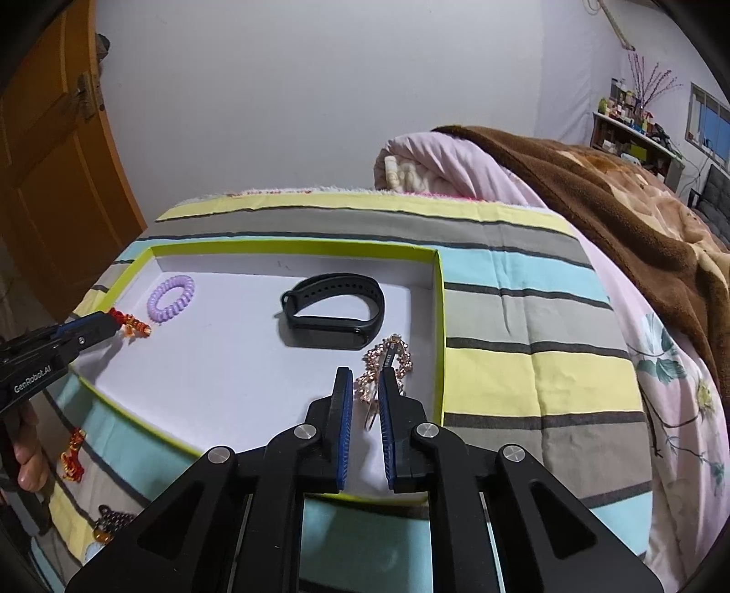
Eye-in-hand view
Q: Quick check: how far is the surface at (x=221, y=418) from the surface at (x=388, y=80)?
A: about 130.4 centimetres
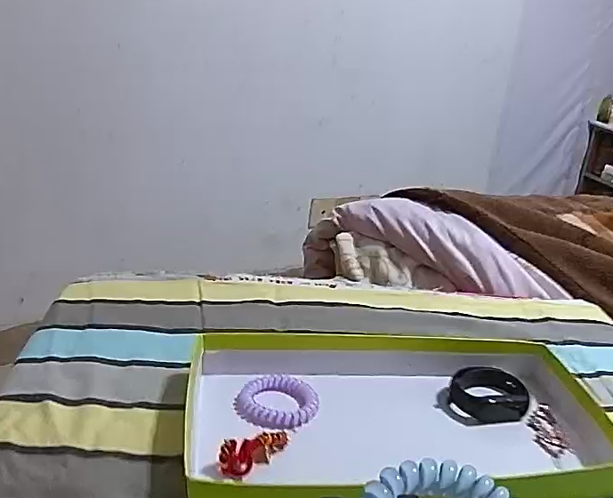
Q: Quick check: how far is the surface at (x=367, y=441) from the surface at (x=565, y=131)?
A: about 231.4 centimetres
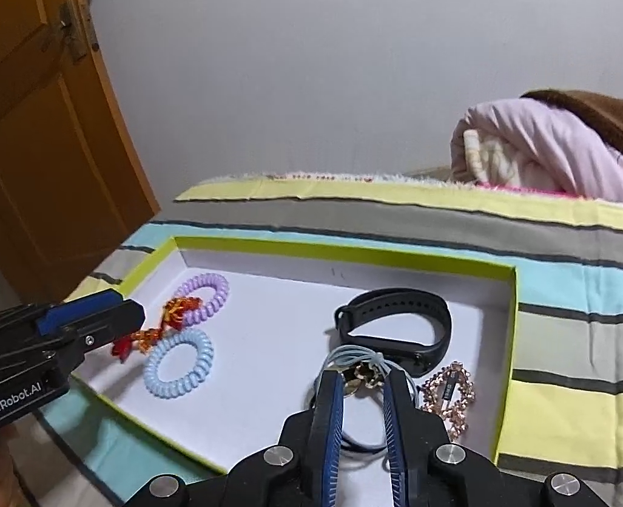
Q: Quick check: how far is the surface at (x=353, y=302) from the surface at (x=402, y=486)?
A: about 15.0 centimetres
